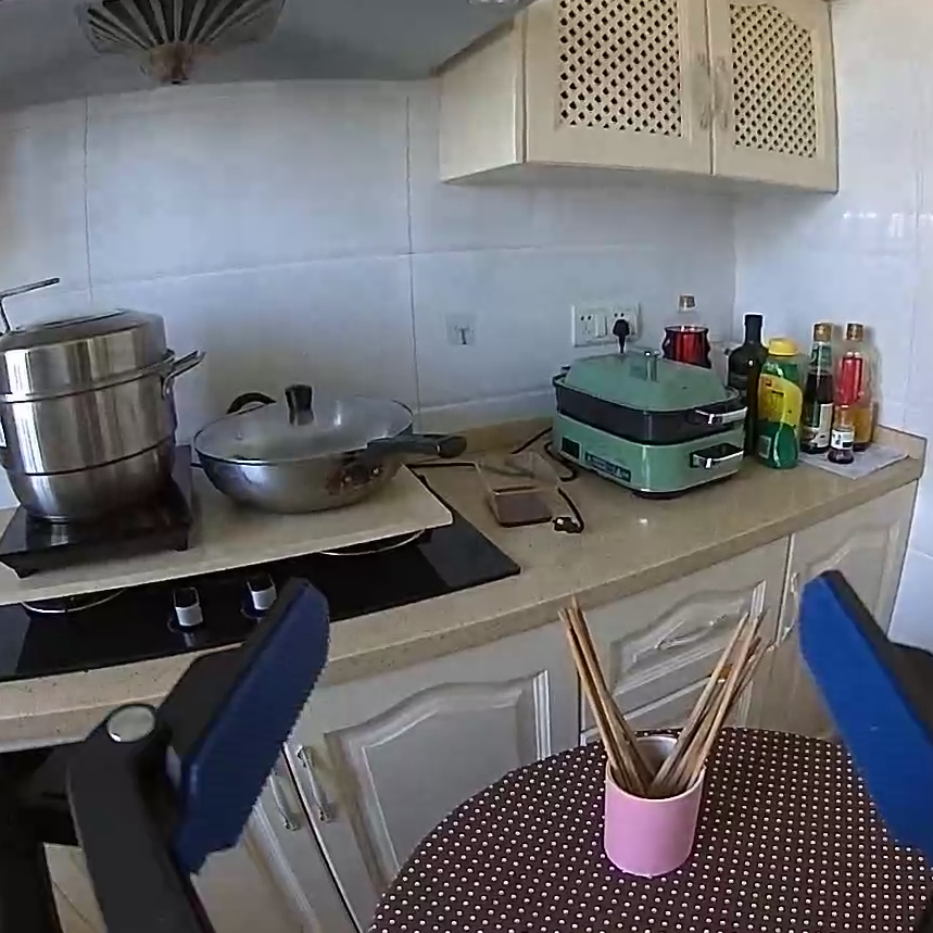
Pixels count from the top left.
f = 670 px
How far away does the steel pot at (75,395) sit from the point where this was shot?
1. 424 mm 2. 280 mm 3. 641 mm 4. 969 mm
3. 641 mm
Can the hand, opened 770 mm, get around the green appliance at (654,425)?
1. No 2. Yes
2. Yes
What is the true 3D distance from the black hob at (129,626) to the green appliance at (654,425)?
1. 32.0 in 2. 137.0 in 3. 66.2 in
1. 32.0 in
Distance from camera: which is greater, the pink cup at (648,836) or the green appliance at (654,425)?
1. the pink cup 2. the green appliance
2. the green appliance
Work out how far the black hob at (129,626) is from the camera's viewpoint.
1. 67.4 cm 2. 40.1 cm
1. 67.4 cm
